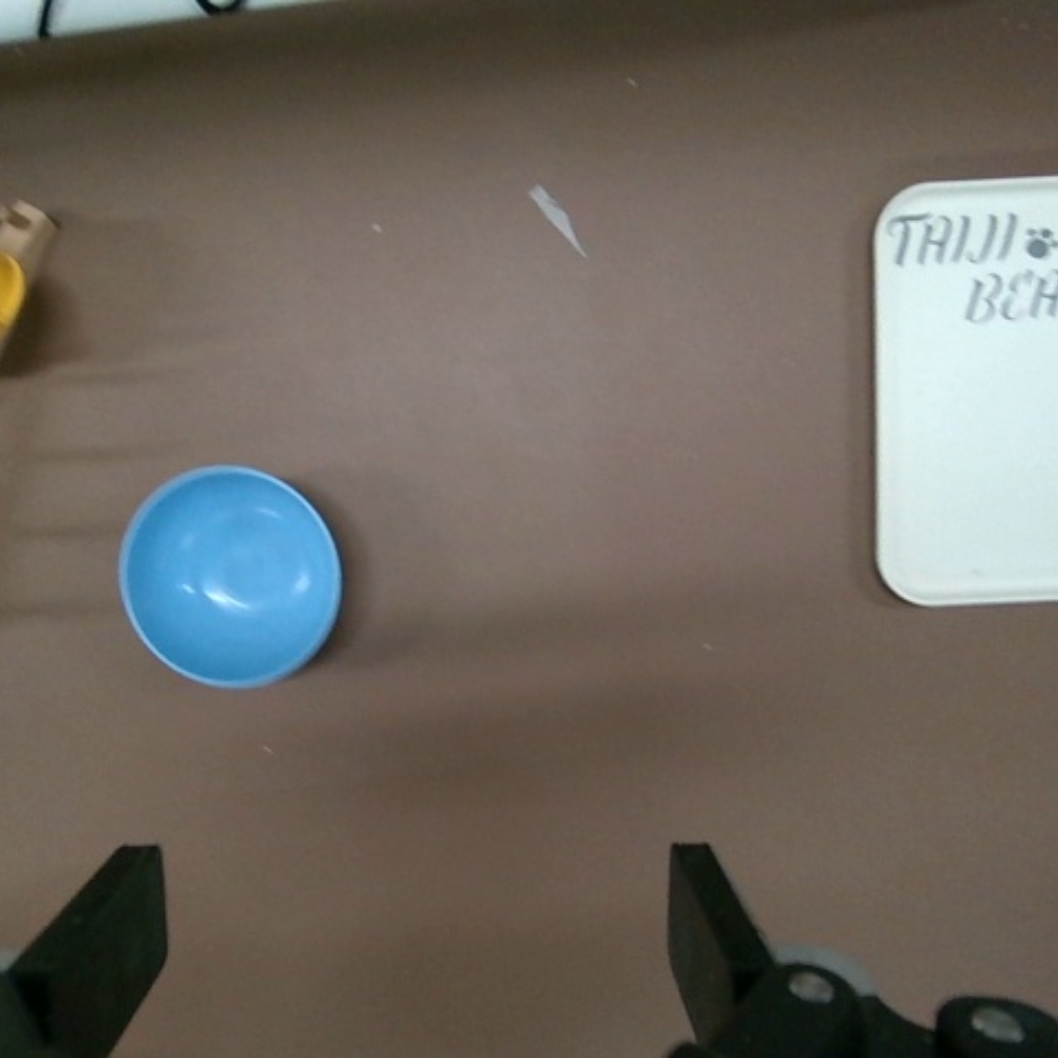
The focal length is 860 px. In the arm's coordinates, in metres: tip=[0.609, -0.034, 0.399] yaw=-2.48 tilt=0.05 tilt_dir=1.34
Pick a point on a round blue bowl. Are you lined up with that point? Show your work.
Round blue bowl: at (230, 563)
Spot straight below the gripper: (481, 562)
Error right in the picture ≈ -0.161 m
Error up in the picture ≈ 0.003 m
Picture right, in the arm's axes = (cos(yaw), sin(yaw)) = (cos(-2.48), sin(-2.48)) = (-0.789, -0.614)
Picture up, in the arm's axes = (-sin(yaw), cos(yaw)) = (0.614, -0.789)
Move = error right × picture right + error up × picture up = -0.161 × (-0.789, -0.614) + 0.003 × (0.614, -0.789) = (0.129, 0.096) m
Goal = tip + move = (0.609, -0.034) + (0.129, 0.096) = (0.738, 0.062) m
Length of the move = √(0.129² + 0.096²) = 0.161 m
Lined up (within 0.02 m)? 0.161 ≥ 0.02, so no
